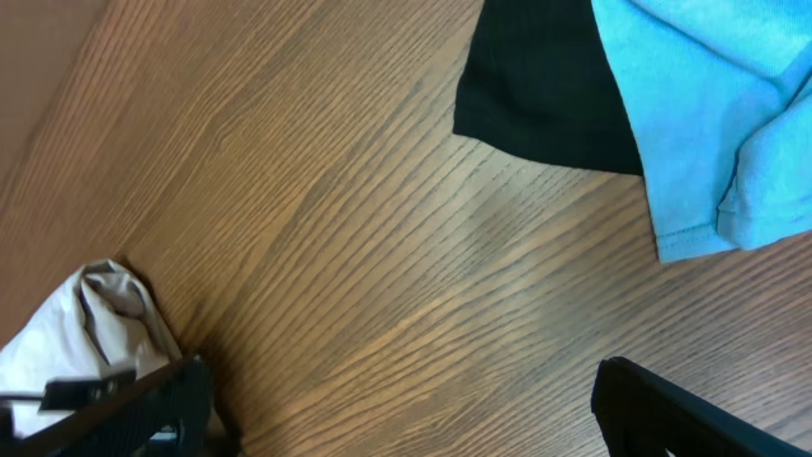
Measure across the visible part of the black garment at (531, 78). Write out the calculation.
Actual size ≈ 8.8 cm
Opposite edges: (463, 70), (617, 88)
Size in pixels = √((617 − 463)² + (88 − 70)²) = 155 px
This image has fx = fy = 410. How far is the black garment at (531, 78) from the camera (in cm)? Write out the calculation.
Depth = focal length × actual size ÷ size in pixels = 410 × 8.8 ÷ 155 = 23.3 cm
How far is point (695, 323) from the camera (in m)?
0.233
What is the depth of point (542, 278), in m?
0.261
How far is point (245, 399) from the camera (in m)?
0.363
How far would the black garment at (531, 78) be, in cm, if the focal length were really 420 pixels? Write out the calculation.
Depth = focal length × actual size ÷ size in pixels = 420 × 8.8 ÷ 155 = 23.8 cm
